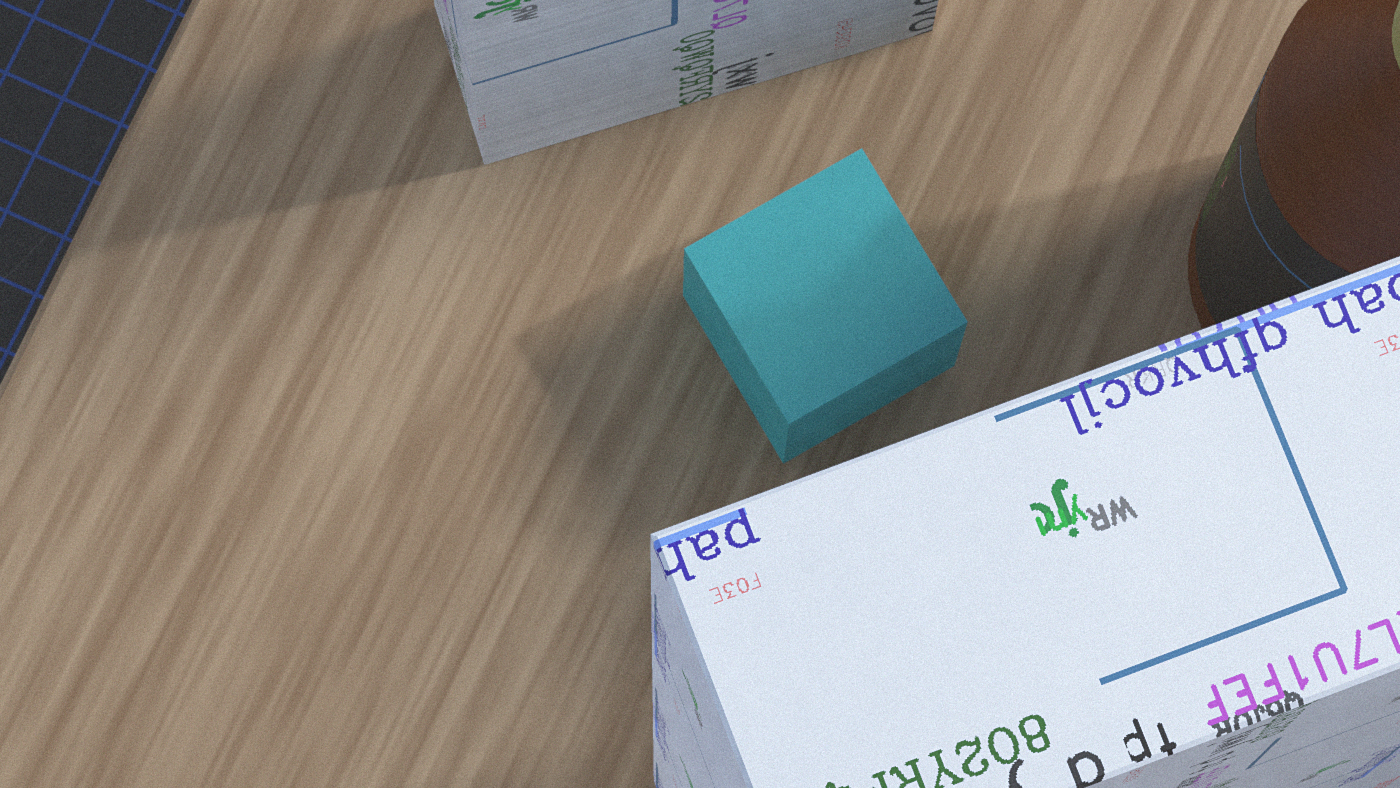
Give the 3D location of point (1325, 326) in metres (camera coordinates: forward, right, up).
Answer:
(0.667, 0.092, 0.010)

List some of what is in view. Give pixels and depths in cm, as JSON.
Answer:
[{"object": "block", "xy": [822, 305], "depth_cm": 93.0}]

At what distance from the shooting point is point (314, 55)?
38.75 inches

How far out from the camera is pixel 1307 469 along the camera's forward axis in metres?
0.663

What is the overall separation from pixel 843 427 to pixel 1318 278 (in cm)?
13.2

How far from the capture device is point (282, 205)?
3.206ft

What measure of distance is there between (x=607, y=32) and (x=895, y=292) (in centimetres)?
8.1

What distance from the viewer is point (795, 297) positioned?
3.051 feet

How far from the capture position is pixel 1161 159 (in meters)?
0.981

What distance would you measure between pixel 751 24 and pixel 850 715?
30.8cm

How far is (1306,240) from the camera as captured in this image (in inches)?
33.80

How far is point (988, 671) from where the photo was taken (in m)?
0.656

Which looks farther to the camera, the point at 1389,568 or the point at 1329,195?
the point at 1329,195

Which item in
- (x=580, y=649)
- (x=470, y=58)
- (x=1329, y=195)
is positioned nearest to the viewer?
(x=1329, y=195)

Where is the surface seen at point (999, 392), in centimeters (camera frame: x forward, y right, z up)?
(97.0, 6.4, 0.0)

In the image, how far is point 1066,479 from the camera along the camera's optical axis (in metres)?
0.662

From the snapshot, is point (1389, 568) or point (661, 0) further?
point (661, 0)

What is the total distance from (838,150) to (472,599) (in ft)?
0.414
